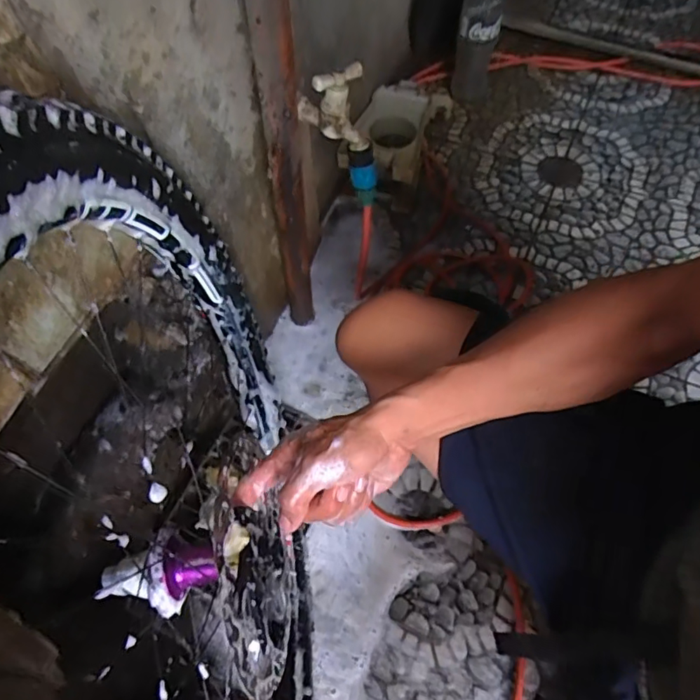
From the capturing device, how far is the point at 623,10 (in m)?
1.400

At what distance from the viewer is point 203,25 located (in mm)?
514

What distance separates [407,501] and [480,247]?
1.719ft

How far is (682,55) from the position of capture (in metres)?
1.289

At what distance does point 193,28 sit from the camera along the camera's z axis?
49.1 centimetres

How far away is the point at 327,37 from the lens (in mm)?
811

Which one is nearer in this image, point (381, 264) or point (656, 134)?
point (381, 264)

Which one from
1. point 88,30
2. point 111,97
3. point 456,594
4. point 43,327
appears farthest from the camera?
point 456,594

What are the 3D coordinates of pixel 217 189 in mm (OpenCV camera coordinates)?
(-158, -192, 612)

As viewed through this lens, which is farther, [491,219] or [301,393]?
[491,219]

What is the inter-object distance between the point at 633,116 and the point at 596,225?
1.192ft

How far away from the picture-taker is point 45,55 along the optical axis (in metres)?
0.446

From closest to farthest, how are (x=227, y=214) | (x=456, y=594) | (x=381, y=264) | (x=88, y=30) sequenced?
1. (x=88, y=30)
2. (x=227, y=214)
3. (x=456, y=594)
4. (x=381, y=264)

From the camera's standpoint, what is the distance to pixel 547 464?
48.2cm

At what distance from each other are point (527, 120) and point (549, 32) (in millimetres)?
331

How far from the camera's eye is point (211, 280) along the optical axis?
57.2 centimetres

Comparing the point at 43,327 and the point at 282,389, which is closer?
the point at 43,327

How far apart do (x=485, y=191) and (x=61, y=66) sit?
0.847 m

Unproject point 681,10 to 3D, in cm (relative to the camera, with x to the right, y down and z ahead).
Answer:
(88.4, -90.6, 136.9)

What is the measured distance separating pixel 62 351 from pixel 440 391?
1.406 feet

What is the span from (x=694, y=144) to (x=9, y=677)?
142.9 cm

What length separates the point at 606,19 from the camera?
138.1cm

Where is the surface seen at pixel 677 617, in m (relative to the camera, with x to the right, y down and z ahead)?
(0.223, 0.182, 0.350)
